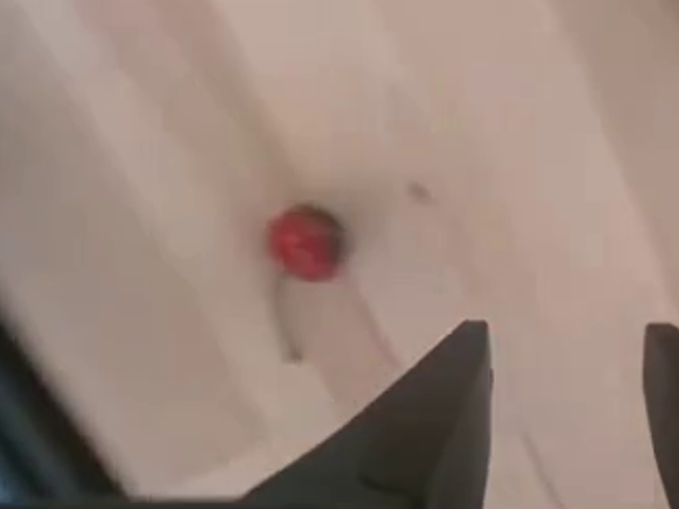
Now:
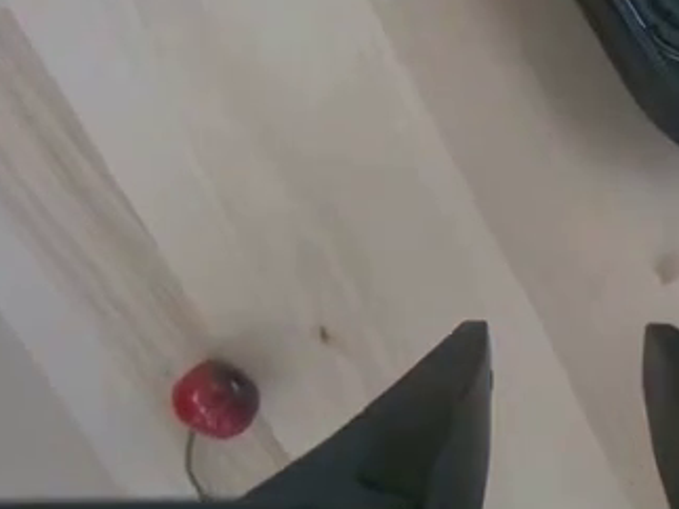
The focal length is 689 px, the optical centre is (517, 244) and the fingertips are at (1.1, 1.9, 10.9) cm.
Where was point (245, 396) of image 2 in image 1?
[336, 241]
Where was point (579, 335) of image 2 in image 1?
[673, 217]
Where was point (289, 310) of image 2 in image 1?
[384, 161]
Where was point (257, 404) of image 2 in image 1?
[347, 251]
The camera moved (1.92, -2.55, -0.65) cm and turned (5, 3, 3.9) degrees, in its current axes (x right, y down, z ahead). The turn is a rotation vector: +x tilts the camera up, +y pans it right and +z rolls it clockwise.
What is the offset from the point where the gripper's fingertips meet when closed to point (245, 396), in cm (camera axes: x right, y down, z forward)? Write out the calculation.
Match in image 1: (336, 241)
Lens distortion: small
Without the rotation = (336, 241) rotated by (-5, -3, -3.9) degrees = (298, 315)
Shift in y = 315 − 396 = -81 px
Pixels from centre = 315 − 244 = 71 px
Depth = (focal length × move down − pixels from centre × move ahead) ÷ shift = (689 × (-2.55) − 71 × (-0.65)) ÷ (-81) = (-1756.95 − (-46.15)) ÷ (-81) = -1710.8 ÷ (-81) = 21.1 cm
Right of the camera = (x − centre x) × depth ÷ focal length = (245 − 517) × 21.1 ÷ 689 = -8.3 cm
Down from the camera = (y − centre y) × depth ÷ focal length = (396 − 244) × 21.1 ÷ 689 = 4.7 cm
From the fingertips = (right, down, depth) − fingertips = (-8.3, 4.7, 21.1) − (1.1, 1.9, 10.9) = (-9.4, 2.8, 10.2) cm
Would closing now pinch that exact spot? no
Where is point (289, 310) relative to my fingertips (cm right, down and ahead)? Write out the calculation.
Match in image 1: (384, 161)
Lens distortion: small
Without the rotation = (384, 161) rotated by (-5, -3, -3.9) degrees = (344, 231)
Shift in y = 231 − 310 = -79 px
Pixels from centre = 231 − 244 = -13 px
Depth = (focal length × move down − pixels from centre × move ahead) ÷ shift = (689 × (-2.55) − (-13) × (-0.65)) ÷ (-79) = (-1756.95 − 8.45) ÷ (-79) = -1765.4 ÷ (-79) = 22.3 cm
Right of the camera = (x − centre x) × depth ÷ focal length = (289 − 517) × 22.3 ÷ 689 = -7.4 cm
Down from the camera = (y − centre y) × depth ÷ focal length = (310 − 244) × 22.3 ÷ 689 = 2.1 cm
From the fingertips = (right, down, depth) − fingertips = (-7.4, 2.1, 22.3) − (1.1, 1.9, 10.9) = (-8.5, 0.2, 11.4) cm
Would closing now pinch that exact spot? no
